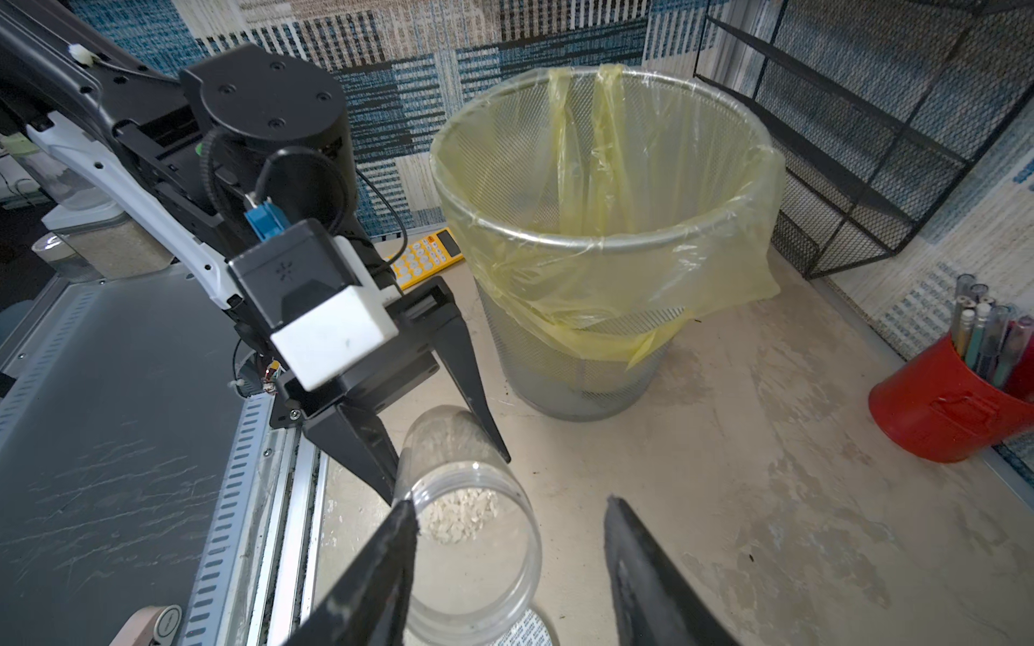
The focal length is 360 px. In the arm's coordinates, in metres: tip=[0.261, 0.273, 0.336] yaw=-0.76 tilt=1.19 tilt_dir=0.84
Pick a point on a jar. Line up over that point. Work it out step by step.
Jar: at (479, 543)
Going straight down, the gripper lands at: (520, 559)
Gap right in the image ≈ -0.013 m
Gap up in the image ≈ 0.003 m
Image right, in the arm's axes = (cos(yaw), sin(yaw)) = (cos(-0.76), sin(-0.76)) = (0.725, -0.689)
Image up, in the arm's axes = (-sin(yaw), cos(yaw)) = (0.689, 0.725)
Move = gap right × image right + gap up × image up = -0.013 × (0.725, -0.689) + 0.003 × (0.689, 0.725) = (-0.007, 0.011) m
Goal = tip + move = (0.261, 0.273) + (-0.007, 0.011) = (0.254, 0.284) m
Length of the move = √((-0.007)² + 0.011²) = 0.013 m
Already lined up (within 0.02 m)? 0.013 < 0.02, so yes
